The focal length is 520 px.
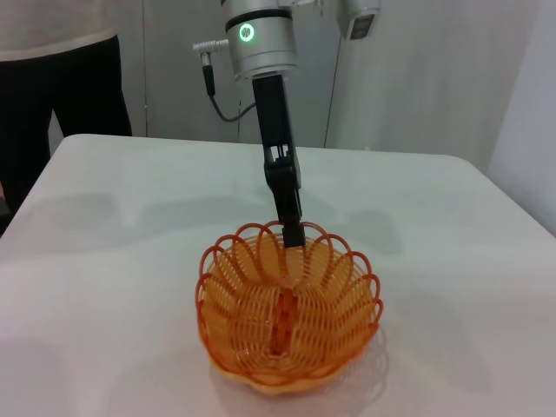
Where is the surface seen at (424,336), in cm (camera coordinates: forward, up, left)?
(46.1, -11.1, -12.2)

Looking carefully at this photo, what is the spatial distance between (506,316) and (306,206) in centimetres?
25.5

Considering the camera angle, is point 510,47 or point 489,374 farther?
point 510,47

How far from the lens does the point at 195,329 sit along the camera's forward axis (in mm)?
427

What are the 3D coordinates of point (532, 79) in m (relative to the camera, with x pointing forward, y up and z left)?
(0.747, 0.183, -0.349)

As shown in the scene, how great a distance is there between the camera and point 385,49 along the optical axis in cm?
132.2

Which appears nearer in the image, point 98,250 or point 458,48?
point 98,250

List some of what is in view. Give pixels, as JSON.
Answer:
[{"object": "basket", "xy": [287, 314]}]

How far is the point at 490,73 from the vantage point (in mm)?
866

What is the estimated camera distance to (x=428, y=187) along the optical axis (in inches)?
29.52

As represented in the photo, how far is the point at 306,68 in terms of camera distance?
5.925 feet

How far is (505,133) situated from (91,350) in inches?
26.43

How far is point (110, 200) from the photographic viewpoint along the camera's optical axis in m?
0.591

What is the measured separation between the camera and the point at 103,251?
504mm

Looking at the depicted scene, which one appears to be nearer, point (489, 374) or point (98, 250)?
point (489, 374)

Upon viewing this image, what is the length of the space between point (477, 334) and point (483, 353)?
0.023m

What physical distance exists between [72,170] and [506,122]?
621 mm

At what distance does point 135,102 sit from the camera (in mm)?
1708
